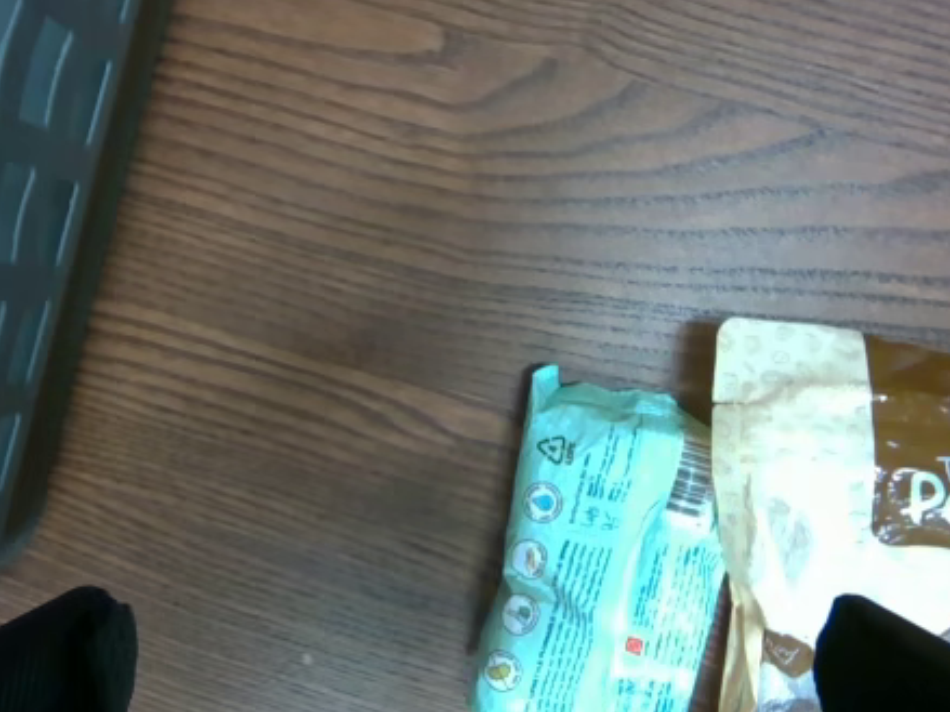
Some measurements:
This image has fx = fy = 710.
By how much, and which way, is the teal packet seen at 600,620 off to the side of the gripper?
Answer:
Estimate: 0.04 m right.
Is the beige bag seen at 935,477 inside 0.09 m of the manipulator's finger tips?
Answer:
No
Along the direction of approach, how far does the teal packet seen at 600,620 lie ahead of the tips?
Answer:
Approximately 0.10 m.
